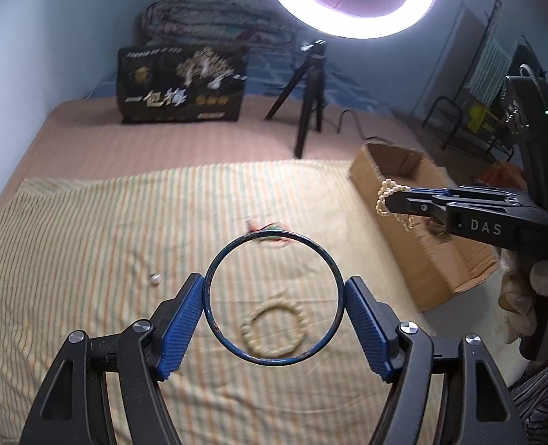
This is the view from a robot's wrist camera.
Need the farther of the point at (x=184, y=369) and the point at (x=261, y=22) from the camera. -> the point at (x=261, y=22)
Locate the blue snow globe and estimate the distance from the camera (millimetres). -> not in frame
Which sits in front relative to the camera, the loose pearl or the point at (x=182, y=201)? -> the loose pearl
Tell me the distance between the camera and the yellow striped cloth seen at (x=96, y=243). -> 214 mm
